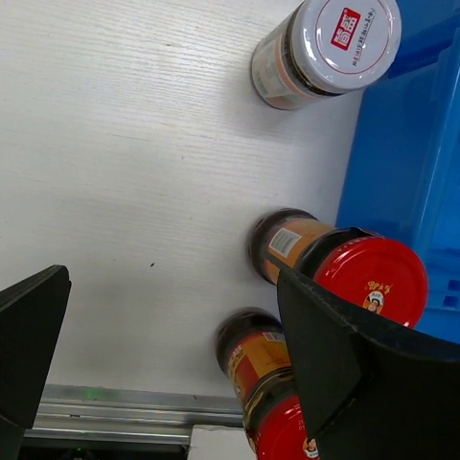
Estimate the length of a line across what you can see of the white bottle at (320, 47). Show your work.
Physical size ≈ 10.3 cm
Endpoints: (251, 69), (400, 23)
Size in the image = sqrt((400 - 251)^2 + (69 - 23)^2) = 156 px
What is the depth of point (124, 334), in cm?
33.1
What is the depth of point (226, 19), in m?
0.289
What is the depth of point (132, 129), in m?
0.297
